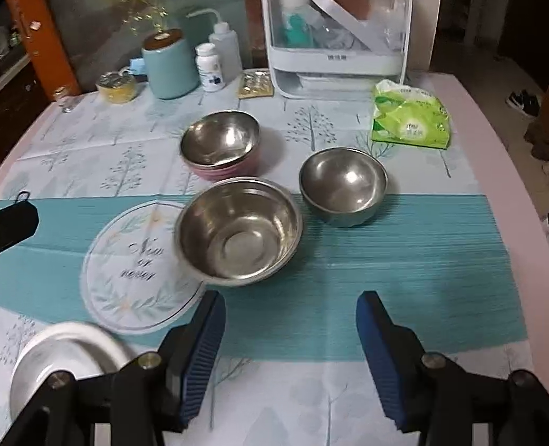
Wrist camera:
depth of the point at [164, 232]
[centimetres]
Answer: The point at [164, 232] sits 43.0 cm from the camera.
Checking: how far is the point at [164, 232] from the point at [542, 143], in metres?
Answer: The distance from the point at [164, 232] to the point at [542, 143] is 2.036 m.
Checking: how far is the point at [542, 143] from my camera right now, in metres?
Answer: The distance between the lens and the point at [542, 143] is 1.379 m.
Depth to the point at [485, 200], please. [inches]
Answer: In this image, the depth of the point at [485, 200] is roughly 15.9 in.
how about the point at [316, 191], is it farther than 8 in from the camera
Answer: yep
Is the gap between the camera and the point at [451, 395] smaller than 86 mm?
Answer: yep
